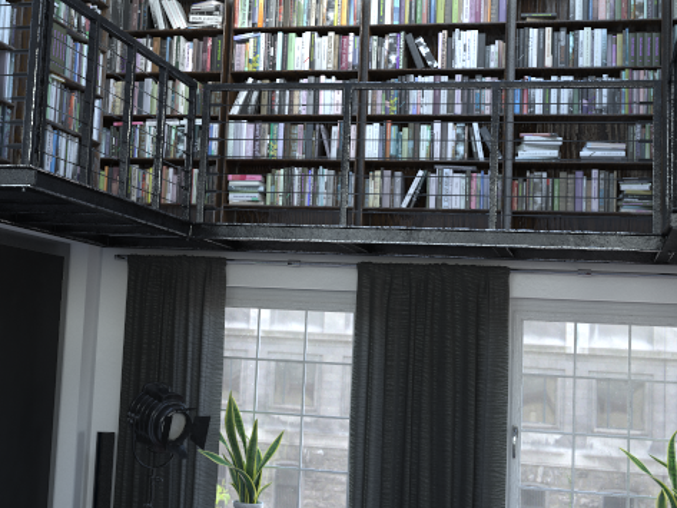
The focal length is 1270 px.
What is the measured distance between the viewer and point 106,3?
7632mm

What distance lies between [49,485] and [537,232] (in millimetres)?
3484

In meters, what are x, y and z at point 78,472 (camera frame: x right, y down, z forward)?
(-1.69, 1.42, 8.21)

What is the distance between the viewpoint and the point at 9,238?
24.1 feet

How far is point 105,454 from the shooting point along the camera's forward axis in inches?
320

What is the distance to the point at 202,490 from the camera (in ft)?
26.5

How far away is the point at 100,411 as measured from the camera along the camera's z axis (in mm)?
8397

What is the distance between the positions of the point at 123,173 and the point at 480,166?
2532mm

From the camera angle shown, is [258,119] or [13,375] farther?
[258,119]

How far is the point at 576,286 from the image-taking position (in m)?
7.87

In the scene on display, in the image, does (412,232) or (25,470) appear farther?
(25,470)

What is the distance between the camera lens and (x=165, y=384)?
299 inches

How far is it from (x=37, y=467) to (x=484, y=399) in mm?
2787

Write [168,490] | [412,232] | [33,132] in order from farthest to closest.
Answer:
[168,490] > [412,232] > [33,132]

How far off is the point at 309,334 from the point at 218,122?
165cm

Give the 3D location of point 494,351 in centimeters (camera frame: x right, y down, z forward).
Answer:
(93, 58, 781)

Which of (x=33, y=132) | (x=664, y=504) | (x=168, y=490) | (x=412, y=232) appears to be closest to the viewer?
(x=33, y=132)

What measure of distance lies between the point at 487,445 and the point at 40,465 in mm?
2757

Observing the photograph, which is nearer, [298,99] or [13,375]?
[13,375]

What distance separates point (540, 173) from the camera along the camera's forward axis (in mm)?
7694

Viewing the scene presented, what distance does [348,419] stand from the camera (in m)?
8.21

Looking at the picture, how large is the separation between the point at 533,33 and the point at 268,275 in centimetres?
225

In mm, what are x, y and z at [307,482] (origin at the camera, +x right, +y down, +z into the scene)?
(-209, 1464, 8235)
